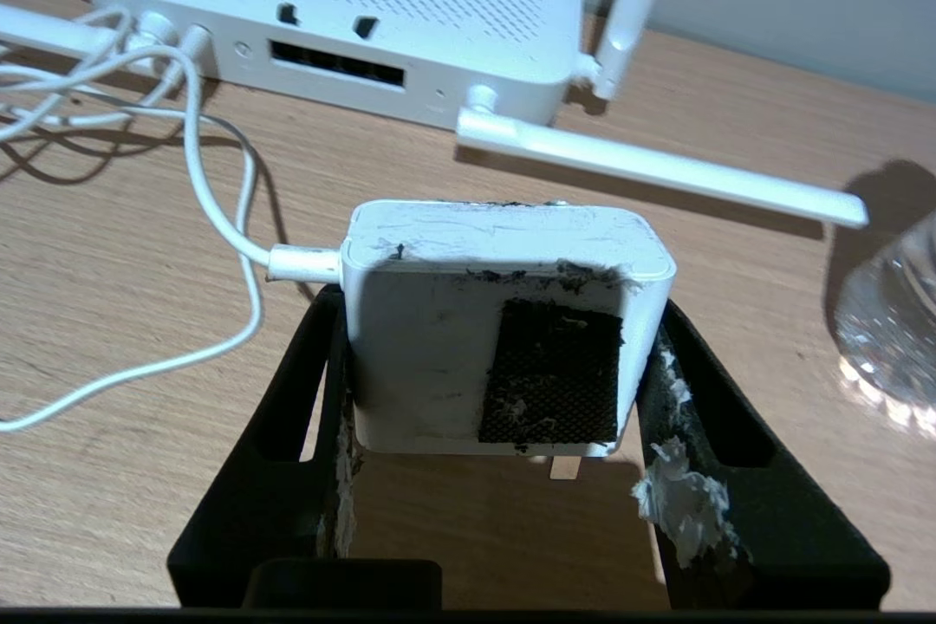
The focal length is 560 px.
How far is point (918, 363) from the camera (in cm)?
18.6
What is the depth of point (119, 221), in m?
0.199
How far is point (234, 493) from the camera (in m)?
0.075
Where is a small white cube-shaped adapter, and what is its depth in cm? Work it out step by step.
Position in the image: (506, 293)
Edges: (348, 325), (656, 332)
Apparent size = sqrt((656 - 348)^2 + (332 - 325)^2) = 308 px
Actual size ≈ 5.9 cm
Depth = focal length * actual size / apparent size = 560 * 5.9 / 308 = 10.7 cm
